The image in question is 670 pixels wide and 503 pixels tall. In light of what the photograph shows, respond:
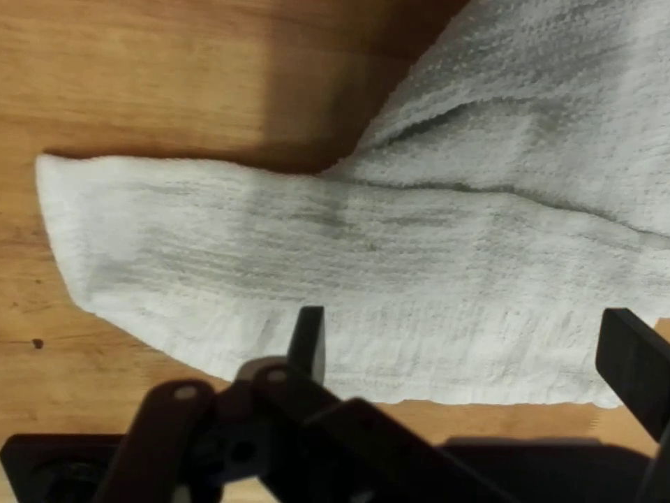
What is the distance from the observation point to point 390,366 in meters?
0.277

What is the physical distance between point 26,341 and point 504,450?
24.7 cm

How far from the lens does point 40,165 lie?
0.204 meters

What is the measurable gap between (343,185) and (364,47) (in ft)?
0.173

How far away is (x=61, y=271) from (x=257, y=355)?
0.317 ft

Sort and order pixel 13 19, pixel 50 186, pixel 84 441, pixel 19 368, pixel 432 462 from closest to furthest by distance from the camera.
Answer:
pixel 432 462 → pixel 13 19 → pixel 50 186 → pixel 19 368 → pixel 84 441

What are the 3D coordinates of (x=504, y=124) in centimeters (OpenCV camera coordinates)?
(6.7, -5.0, 19.9)

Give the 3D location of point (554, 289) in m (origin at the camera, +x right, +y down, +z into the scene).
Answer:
(0.107, 0.018, 0.243)

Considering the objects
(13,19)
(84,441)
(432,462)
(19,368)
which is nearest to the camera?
(432,462)

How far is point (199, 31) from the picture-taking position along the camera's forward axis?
181 millimetres

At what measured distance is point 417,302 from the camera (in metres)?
0.247

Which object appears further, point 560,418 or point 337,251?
point 560,418

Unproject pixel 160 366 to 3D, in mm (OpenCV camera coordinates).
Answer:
(-90, 60, 273)

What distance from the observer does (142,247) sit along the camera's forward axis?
224 millimetres

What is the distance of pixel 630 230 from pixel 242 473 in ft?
0.662

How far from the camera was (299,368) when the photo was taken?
12.1cm

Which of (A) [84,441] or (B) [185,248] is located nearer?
(B) [185,248]

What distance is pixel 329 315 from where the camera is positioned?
0.252 meters

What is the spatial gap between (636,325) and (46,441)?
0.306 m

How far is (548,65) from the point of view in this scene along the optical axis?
0.609 ft

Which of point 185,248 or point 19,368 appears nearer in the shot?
point 185,248

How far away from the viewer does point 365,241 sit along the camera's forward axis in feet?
0.728

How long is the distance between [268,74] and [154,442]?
13.8cm
